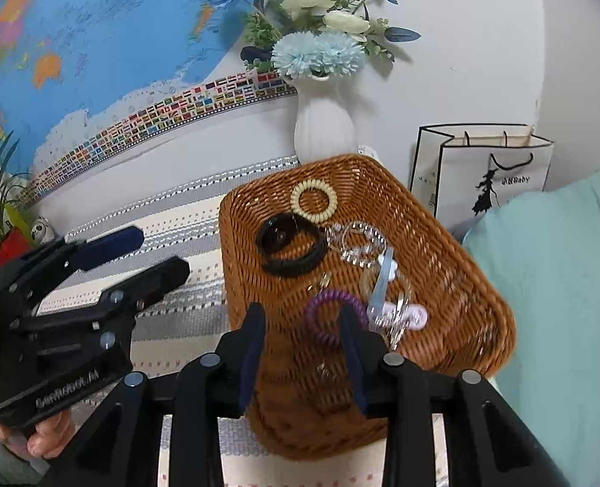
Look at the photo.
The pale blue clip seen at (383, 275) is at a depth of 8.9 inches.
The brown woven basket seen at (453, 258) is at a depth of 7.4 inches.
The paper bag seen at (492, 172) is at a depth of 15.1 inches.
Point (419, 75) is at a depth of 14.0 inches.
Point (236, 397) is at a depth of 2.6 inches.
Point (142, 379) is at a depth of 2.5 inches.
